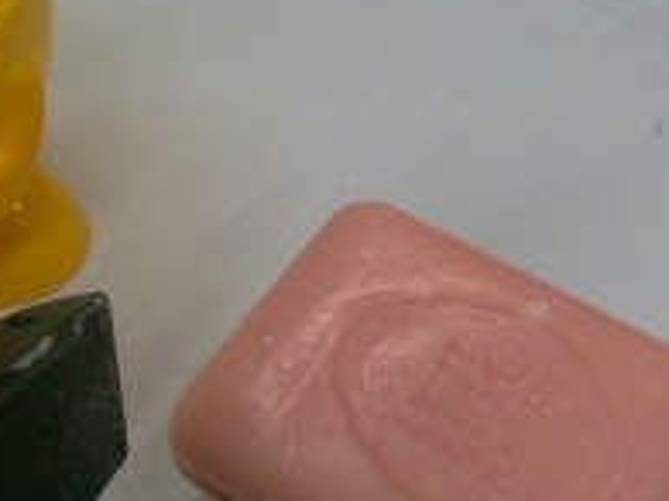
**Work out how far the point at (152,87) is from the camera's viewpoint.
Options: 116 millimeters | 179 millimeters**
179 millimeters

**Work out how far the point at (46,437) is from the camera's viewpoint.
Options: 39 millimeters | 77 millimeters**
77 millimeters

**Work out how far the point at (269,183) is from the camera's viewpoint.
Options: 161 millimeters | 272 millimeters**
161 millimeters

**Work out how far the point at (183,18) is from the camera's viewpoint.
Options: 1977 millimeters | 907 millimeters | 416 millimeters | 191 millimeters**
191 millimeters

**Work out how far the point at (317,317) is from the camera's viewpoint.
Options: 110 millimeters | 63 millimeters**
110 millimeters

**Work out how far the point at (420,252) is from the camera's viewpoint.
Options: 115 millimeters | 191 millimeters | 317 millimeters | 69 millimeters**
115 millimeters

